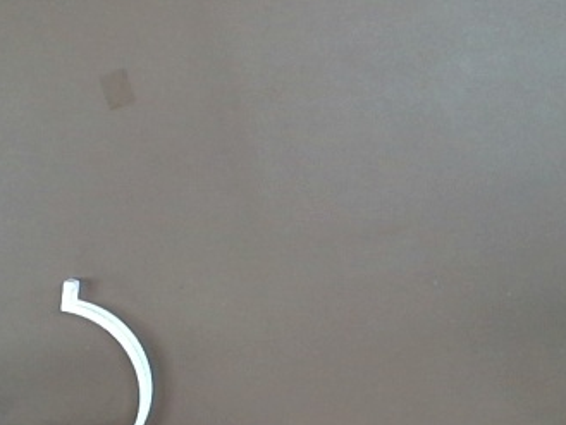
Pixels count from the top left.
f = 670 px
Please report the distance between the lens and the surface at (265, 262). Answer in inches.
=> 22.5 in
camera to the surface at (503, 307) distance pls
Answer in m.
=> 0.582 m
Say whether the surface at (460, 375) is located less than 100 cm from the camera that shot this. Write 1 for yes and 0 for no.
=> 1
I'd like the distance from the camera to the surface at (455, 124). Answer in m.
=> 0.575 m
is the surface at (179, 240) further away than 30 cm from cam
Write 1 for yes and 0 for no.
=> 1
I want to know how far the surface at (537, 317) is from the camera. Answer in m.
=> 0.584 m
